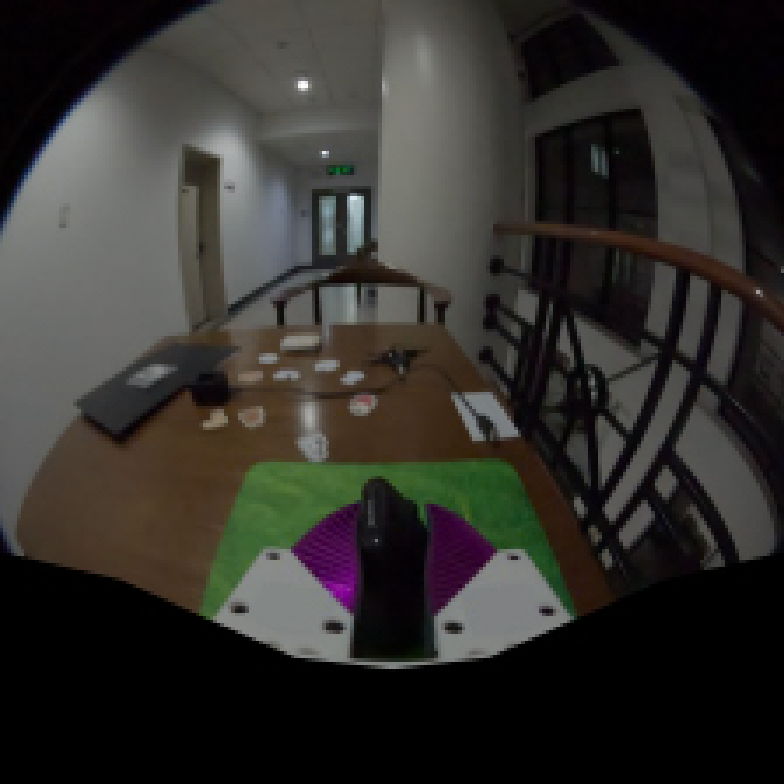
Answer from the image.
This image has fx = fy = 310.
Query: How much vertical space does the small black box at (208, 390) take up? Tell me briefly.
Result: The small black box at (208, 390) stands 1.2in high.
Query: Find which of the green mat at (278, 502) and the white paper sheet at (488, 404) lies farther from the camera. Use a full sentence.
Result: Measured from the camera, the farther of the green mat at (278, 502) and the white paper sheet at (488, 404) is the white paper sheet.
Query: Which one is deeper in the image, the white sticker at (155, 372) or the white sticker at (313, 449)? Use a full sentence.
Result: Between the white sticker at (313, 449) and the white sticker at (155, 372), the object deeper in the scene is the white sticker at (155, 372).
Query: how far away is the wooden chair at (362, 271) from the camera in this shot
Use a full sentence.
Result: The distance from the camera to the wooden chair at (362, 271) is 47.1in.
